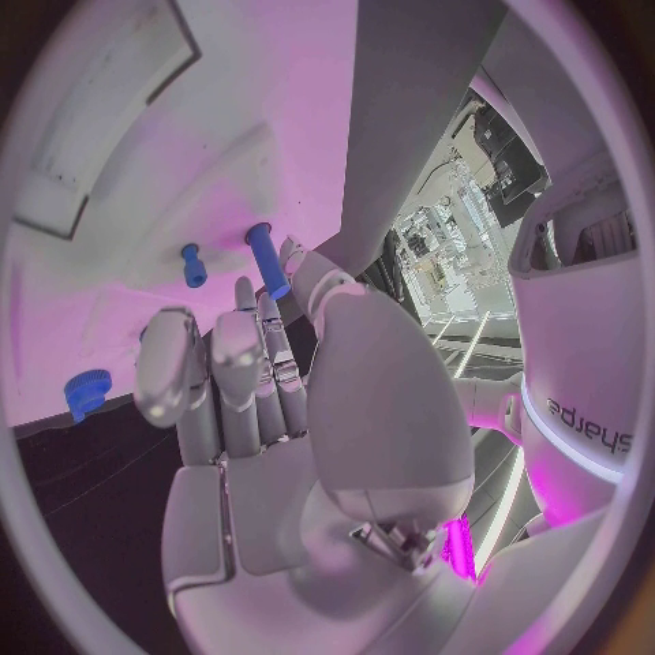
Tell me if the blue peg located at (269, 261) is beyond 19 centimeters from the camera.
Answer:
no
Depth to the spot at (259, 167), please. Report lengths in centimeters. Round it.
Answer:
9 centimeters
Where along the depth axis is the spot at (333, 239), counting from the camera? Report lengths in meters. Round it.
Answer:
0.25 meters
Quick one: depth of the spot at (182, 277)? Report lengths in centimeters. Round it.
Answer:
11 centimeters
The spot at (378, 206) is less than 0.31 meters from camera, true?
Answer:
yes
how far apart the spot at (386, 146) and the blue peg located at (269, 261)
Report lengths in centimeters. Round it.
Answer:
13 centimeters
